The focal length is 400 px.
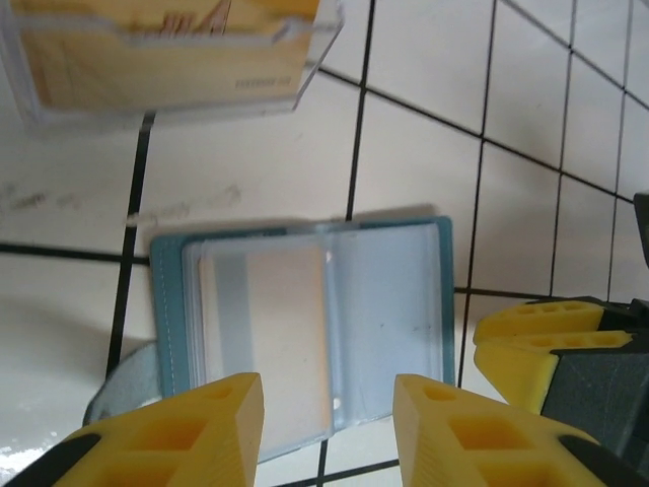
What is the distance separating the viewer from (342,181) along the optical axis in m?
0.201

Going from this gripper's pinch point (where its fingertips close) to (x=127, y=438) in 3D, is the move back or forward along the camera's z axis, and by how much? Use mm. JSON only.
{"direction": "back", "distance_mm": 29}

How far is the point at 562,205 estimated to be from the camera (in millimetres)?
315

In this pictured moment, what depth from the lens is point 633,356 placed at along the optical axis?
0.154 m

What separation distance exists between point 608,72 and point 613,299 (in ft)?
0.671

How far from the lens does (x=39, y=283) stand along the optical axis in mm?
135

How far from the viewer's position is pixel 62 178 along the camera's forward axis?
138 mm

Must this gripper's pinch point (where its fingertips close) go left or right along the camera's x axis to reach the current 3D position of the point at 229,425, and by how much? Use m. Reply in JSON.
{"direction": "left", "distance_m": 0.017}

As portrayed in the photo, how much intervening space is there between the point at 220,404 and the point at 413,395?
37 mm

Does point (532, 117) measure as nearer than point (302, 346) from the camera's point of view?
No

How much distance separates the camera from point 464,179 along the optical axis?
0.251 meters

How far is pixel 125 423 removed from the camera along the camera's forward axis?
69mm

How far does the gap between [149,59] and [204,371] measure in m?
0.113

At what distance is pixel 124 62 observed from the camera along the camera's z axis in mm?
125

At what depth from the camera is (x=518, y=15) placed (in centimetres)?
27.9

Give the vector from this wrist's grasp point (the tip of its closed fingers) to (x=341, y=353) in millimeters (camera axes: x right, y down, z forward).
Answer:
(7, 17, 97)

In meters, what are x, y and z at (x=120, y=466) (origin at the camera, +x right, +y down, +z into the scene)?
(-0.030, 0.033, 0.059)

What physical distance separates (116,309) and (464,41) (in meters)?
0.247

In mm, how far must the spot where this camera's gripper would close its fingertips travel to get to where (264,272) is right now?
82

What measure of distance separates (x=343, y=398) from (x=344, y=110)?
14.1 centimetres

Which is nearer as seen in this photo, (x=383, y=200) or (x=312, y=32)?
(x=312, y=32)

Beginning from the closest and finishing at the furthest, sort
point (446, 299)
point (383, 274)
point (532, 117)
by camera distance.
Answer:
point (383, 274)
point (446, 299)
point (532, 117)

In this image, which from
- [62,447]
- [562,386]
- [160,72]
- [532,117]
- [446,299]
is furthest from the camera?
[532,117]

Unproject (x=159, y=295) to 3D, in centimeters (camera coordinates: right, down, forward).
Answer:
(-6.1, 1.9, 15.1)

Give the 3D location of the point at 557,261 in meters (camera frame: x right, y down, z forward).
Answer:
(0.184, 0.012, 0.312)

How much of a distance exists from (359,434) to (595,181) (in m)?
0.299
